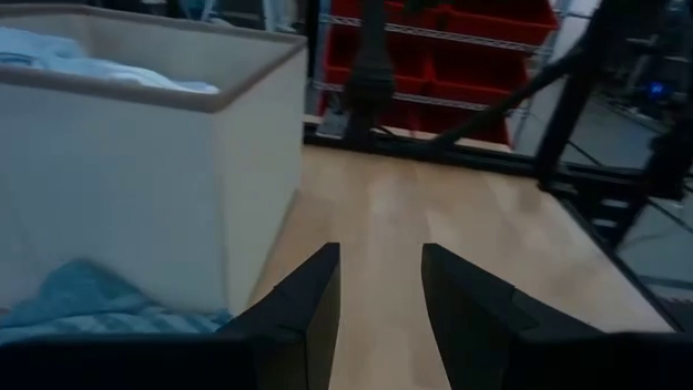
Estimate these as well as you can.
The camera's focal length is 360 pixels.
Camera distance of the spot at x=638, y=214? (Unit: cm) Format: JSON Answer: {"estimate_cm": 73.4}
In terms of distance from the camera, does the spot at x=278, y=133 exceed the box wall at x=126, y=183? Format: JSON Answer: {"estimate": true}
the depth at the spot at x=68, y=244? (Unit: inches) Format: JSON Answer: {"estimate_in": 10.2}
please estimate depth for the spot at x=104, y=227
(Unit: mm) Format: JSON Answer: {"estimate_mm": 249}
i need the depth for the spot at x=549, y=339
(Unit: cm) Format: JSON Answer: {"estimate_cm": 5.2}
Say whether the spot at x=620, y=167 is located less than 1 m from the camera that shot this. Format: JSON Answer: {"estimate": true}
